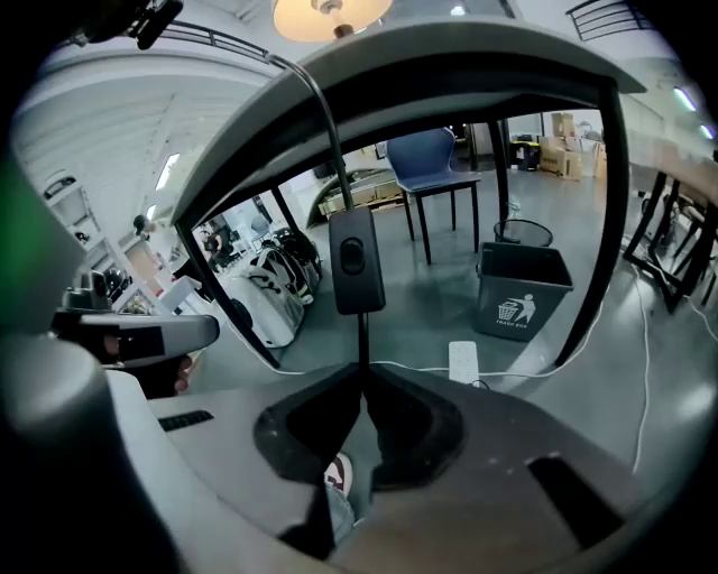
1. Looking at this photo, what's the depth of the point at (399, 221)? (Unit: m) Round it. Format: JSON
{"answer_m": 1.57}
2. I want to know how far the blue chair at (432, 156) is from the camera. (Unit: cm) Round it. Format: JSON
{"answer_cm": 88}
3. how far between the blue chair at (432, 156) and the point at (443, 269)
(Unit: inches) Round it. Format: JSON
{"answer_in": 28}
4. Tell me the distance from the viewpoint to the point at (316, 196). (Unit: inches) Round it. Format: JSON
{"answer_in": 84}
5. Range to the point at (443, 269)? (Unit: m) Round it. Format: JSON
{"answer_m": 0.87}
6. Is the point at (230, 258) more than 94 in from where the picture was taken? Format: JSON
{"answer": true}
